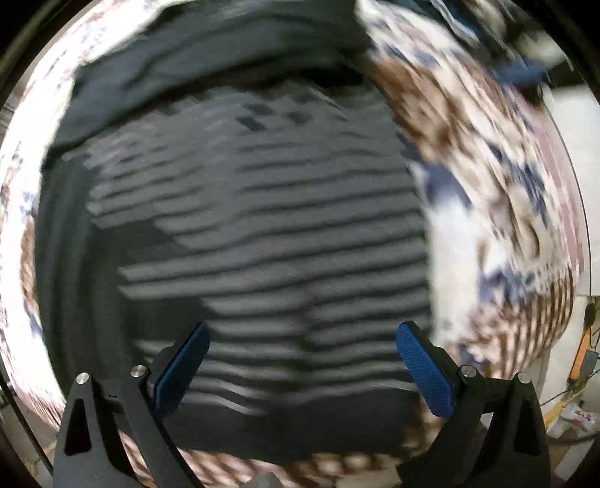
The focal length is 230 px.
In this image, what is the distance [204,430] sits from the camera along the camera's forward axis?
14.0 cm

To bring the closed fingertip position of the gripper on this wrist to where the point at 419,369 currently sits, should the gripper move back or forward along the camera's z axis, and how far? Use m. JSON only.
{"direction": "back", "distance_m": 0.053}

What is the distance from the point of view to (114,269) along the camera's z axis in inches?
5.67

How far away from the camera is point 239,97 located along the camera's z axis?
15.5 centimetres

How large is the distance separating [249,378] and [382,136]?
21.4cm

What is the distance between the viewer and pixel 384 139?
15.7 cm

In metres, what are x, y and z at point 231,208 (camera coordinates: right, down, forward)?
(-0.049, -0.032, 0.151)

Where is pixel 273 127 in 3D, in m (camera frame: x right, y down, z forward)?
(-0.023, -0.096, 0.154)

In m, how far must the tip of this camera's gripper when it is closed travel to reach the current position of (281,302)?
0.02

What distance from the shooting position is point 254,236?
0.15 m

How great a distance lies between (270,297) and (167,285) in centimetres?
7.9

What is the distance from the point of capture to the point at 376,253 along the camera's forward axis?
0.15 meters

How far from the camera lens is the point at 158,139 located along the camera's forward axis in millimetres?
150

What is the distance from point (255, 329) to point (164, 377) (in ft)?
0.29

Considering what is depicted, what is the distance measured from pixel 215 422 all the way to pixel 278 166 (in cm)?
21.1

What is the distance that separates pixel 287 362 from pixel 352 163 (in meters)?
0.15

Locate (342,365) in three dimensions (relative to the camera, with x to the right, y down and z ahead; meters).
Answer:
(0.029, 0.082, 0.152)

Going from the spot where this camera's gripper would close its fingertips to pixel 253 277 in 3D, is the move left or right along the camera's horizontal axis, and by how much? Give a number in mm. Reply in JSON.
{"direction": "left", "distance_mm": 33}

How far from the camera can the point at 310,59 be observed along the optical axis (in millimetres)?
157

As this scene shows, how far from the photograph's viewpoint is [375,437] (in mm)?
148

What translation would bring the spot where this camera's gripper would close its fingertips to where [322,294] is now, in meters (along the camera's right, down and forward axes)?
(0.014, -0.008, 0.020)
